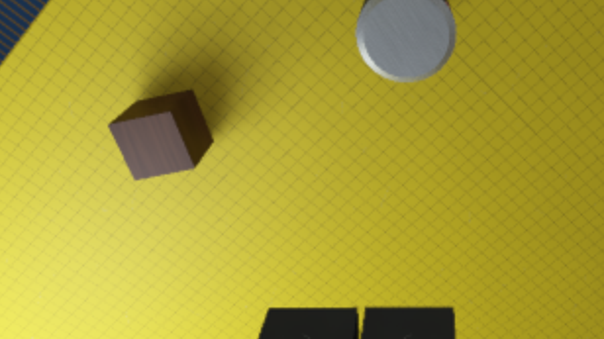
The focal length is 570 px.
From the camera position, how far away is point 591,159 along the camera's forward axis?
0.442 m

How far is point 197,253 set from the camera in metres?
0.548

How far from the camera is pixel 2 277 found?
0.591 meters

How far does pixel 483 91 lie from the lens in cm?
43.0

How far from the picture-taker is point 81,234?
0.556 m

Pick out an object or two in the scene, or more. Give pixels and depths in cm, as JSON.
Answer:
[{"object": "can", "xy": [406, 20], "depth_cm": 28.5}, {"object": "block", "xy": [161, 134], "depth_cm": 44.1}]

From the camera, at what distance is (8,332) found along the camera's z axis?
624 mm

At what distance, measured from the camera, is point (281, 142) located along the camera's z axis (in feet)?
1.579

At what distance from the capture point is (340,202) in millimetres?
500
